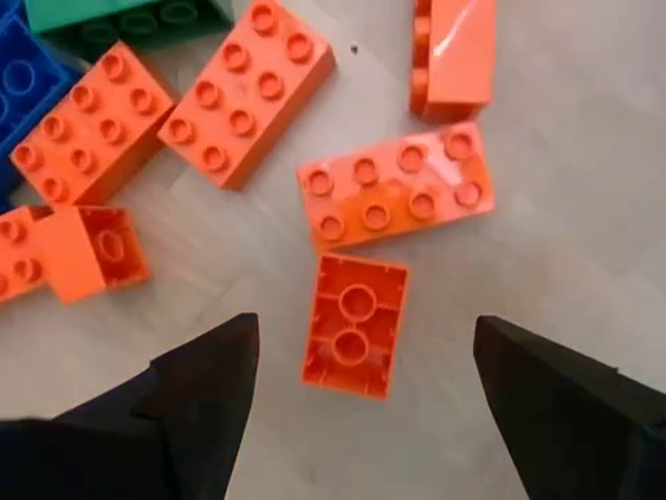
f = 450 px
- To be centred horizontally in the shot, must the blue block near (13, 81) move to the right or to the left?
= right
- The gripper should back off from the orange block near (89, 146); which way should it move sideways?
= right
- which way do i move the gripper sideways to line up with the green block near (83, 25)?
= left
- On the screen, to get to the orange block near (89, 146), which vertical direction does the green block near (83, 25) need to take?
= down
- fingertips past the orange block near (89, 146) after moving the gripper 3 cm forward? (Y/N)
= N.
